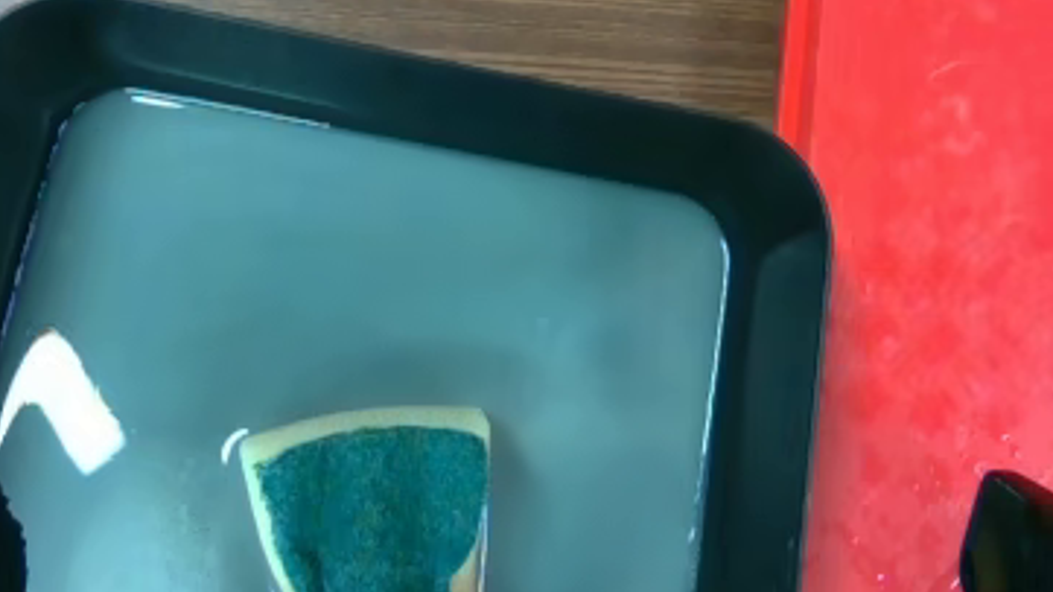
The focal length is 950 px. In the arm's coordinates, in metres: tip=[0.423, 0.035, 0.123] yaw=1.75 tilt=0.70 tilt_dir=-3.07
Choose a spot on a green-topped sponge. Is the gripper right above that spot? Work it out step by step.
Green-topped sponge: pixel (366, 479)
Where the gripper would land: (443, 471)
Gap right in the image ≈ -0.015 m
Gap up in the image ≈ -0.001 m
Image right, in the arm's axes = (cos(yaw), sin(yaw)) = (cos(1.75), sin(1.75)) = (-0.178, 0.984)
Image up, in the arm's axes = (-sin(yaw), cos(yaw)) = (-0.984, -0.178)
Move = gap right × image right + gap up × image up = -0.015 × (-0.178, 0.984) + (-0.001) × (-0.984, -0.178) = (0.004, -0.015) m
Goal = tip + move = (0.423, 0.035) + (0.004, -0.015) = (0.427, 0.020) m
Distance to move = √(0.004² + (-0.015)²) = 0.016 m
Lined up (within 0.02 m)? 0.016 < 0.02, so yes
